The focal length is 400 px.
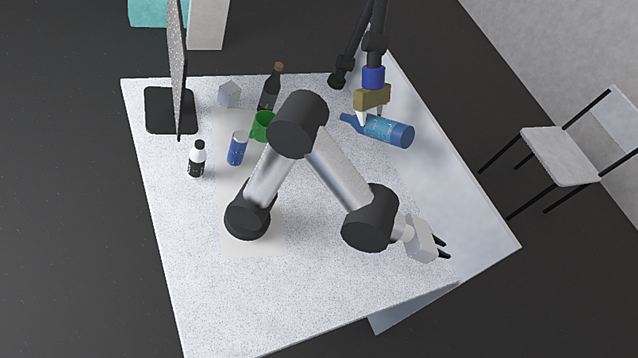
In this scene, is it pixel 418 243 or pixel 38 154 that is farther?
pixel 38 154

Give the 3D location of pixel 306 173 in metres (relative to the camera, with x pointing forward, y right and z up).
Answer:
(1.459, -0.045, 0.022)

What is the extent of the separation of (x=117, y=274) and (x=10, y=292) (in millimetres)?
373

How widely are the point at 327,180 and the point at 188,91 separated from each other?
0.847 m

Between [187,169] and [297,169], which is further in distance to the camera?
[297,169]

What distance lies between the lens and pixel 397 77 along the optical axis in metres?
1.535

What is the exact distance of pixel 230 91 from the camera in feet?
4.801

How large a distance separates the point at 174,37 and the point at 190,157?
0.344 meters

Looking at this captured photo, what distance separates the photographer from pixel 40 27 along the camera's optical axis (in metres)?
2.336

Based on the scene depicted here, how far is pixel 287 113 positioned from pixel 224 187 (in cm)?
55.0

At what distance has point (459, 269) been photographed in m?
1.410

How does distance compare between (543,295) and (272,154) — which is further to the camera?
(543,295)

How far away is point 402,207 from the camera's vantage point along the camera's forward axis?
4.982 ft

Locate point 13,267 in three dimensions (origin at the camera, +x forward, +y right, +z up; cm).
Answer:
(159.8, -121.9, -35.2)

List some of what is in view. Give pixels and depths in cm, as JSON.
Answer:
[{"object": "mug", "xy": [259, 130], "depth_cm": 142.4}, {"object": "bottle", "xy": [382, 129], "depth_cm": 129.4}]

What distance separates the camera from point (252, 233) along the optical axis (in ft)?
3.973

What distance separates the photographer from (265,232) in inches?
49.26

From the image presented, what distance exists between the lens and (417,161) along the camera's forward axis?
59.60 inches
